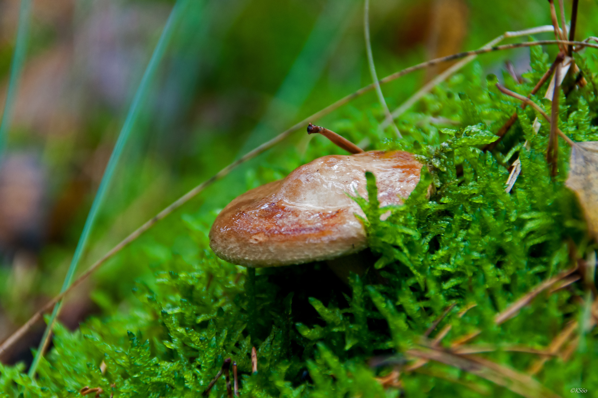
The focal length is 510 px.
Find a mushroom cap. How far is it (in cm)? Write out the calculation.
Pixel: (310, 210)
Endpoints: (213, 249), (421, 165)
Size in the image = √((421 − 213)² + (249 − 165)²) = 224 px
Actual size ≈ 4.8 cm
Distance from the camera = focal length × actual size ÷ size in the image = 510 × 4.8 ÷ 224 = 10.9 cm
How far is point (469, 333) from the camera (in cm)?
9.4
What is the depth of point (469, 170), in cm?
11.8
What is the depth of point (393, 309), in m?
0.10
